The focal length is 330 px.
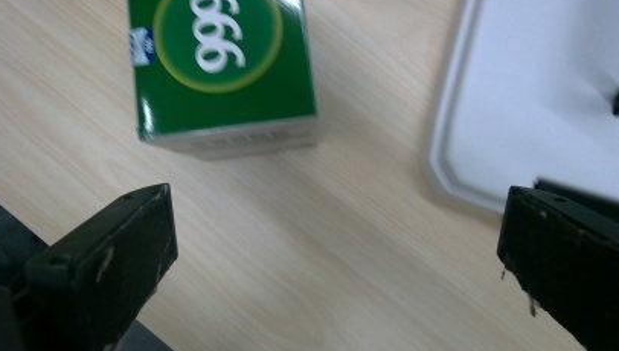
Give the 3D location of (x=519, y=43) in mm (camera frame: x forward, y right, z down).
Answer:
(186, 118, -74)

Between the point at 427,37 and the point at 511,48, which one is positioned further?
the point at 427,37

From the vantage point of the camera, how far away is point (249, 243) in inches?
8.08

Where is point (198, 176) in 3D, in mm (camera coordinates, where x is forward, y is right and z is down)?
(208, -70, 0)

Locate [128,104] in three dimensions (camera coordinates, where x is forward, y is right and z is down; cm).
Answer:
(21.2, -11.7, -4.6)

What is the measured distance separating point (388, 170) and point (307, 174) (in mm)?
50

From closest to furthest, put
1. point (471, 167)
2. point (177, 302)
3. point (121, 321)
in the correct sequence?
point (121, 321) < point (471, 167) < point (177, 302)

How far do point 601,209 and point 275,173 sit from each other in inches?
7.14

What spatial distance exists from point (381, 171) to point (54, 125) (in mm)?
213

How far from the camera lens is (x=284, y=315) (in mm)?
202

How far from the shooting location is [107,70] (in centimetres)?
21.3

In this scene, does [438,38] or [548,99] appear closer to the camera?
[548,99]

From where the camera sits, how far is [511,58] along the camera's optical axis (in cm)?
18.5

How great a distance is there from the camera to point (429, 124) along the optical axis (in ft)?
0.672

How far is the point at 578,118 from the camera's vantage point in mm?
181

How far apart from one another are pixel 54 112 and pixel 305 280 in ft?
0.641

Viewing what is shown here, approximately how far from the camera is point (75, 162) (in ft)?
0.689

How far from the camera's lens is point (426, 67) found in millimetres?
210

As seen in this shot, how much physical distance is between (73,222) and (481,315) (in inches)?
10.20

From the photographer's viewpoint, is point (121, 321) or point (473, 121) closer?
point (121, 321)

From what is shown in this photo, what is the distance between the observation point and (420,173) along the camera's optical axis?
0.677 ft

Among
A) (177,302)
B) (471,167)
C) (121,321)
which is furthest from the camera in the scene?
(177,302)
